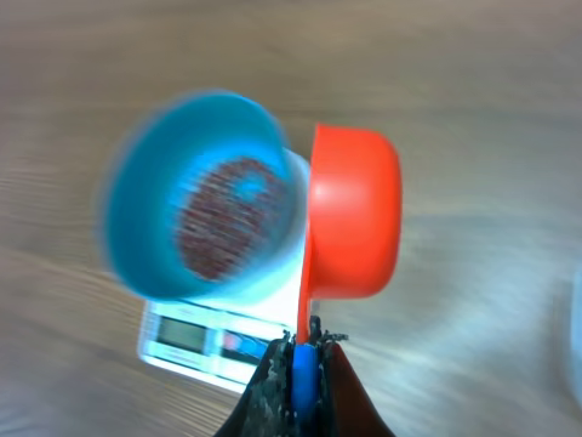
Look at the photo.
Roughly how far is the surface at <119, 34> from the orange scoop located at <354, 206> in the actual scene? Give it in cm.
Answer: 61.1 cm
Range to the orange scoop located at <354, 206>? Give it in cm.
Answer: 11.0 cm
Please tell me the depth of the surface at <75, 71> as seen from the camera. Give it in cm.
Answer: 60.5 cm
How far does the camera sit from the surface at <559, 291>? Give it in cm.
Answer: 26.7 cm
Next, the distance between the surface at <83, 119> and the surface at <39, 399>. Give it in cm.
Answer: 35.2 cm
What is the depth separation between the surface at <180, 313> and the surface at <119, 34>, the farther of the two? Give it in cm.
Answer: 22.0 cm
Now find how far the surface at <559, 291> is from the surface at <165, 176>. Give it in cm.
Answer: 33.6 cm
